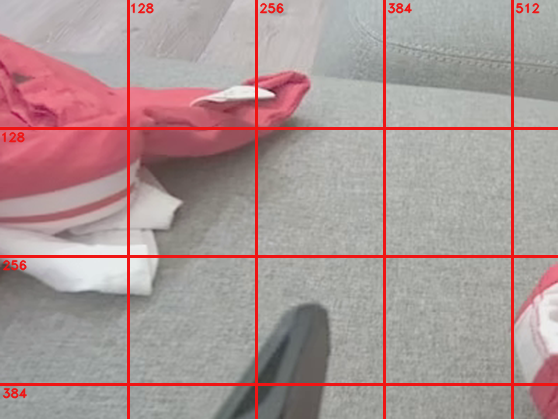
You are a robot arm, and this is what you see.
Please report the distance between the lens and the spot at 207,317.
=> Around 24.4 centimeters.
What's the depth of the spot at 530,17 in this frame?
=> I'd say 58.4 centimeters.
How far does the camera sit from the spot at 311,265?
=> 26.4 centimeters from the camera.
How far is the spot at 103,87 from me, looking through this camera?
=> The depth is 32.1 centimeters.
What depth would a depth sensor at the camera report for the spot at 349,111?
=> Approximately 37.6 centimeters.
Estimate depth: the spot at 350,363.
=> The depth is 22.2 centimeters.
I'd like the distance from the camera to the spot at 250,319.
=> It's roughly 24.1 centimeters from the lens.
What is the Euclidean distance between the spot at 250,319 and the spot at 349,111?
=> Somewhere around 16.9 centimeters.
